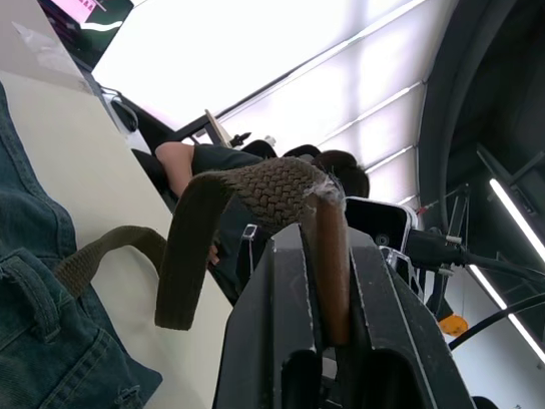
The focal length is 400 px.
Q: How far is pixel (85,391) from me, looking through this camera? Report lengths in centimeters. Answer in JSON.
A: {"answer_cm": 22.9}
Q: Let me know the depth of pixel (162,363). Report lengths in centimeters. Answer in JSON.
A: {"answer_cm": 35.2}
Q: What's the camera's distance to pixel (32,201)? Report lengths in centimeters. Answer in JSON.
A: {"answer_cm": 29.5}
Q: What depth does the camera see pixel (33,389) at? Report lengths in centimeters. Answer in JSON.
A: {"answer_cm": 20.3}
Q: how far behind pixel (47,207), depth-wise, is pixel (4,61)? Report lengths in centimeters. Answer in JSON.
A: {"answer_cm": 8.5}
